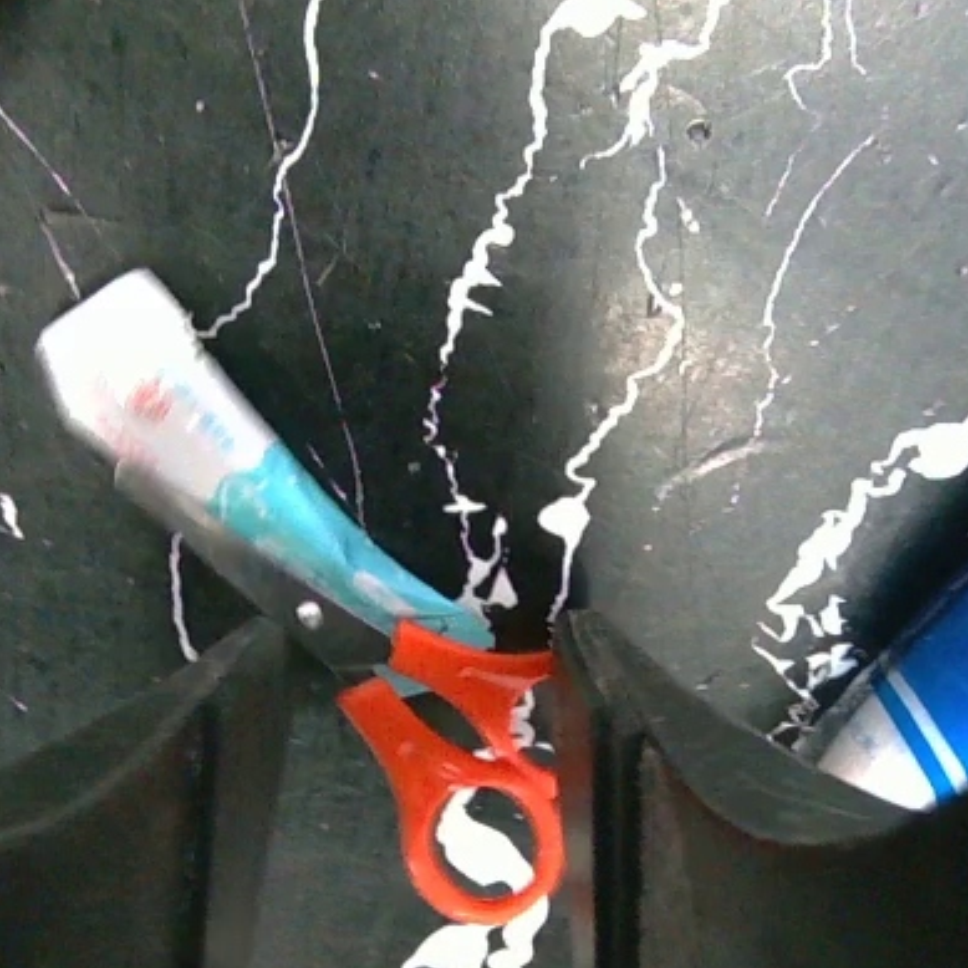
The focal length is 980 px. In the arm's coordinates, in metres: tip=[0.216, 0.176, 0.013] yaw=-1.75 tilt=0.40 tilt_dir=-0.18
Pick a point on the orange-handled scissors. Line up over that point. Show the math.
Orange-handled scissors: at (481, 683)
Where the gripper would land: (421, 627)
Gap right in the image ~ 0.009 m
Gap up in the image ~ -0.007 m
Image right, in the arm's axes = (cos(yaw), sin(yaw)) = (cos(-1.75), sin(-1.75)) = (-0.178, -0.984)
Image up, in the arm's axes = (-sin(yaw), cos(yaw)) = (0.984, -0.178)
Move = gap right * image right + gap up * image up = 0.009 * (-0.178, -0.984) + (-0.007) * (0.984, -0.178) = (-0.008, -0.008) m
Goal = tip + move = (0.216, 0.176) + (-0.008, -0.008) = (0.208, 0.168) m
Length of the move = sqrt((-0.008)**2 + (-0.008)**2) = 0.011 m
Already lined up (within 0.02 m)? 0.011 < 0.02, so yes
